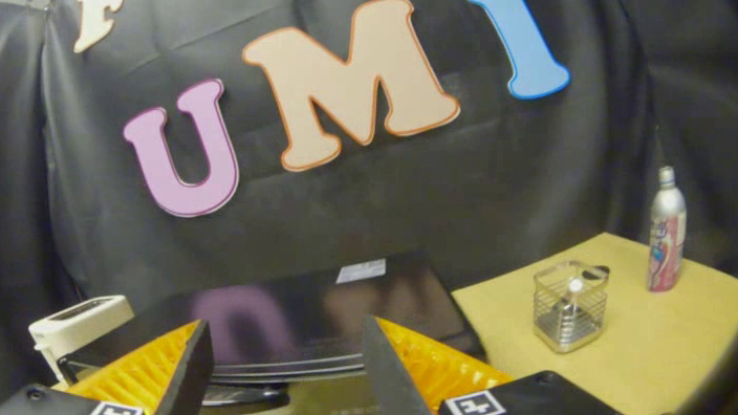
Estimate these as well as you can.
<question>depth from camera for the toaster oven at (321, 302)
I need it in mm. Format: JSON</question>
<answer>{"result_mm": 297}</answer>
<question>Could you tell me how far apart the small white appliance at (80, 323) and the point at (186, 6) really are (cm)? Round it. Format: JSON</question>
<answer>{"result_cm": 83}</answer>
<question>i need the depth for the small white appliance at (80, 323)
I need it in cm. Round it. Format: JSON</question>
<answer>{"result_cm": 39}</answer>
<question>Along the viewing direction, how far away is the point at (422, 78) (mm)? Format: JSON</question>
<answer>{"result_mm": 599}</answer>
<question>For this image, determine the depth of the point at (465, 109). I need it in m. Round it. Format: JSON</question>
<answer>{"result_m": 0.61}</answer>
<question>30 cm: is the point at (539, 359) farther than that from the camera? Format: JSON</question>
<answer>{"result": true}</answer>
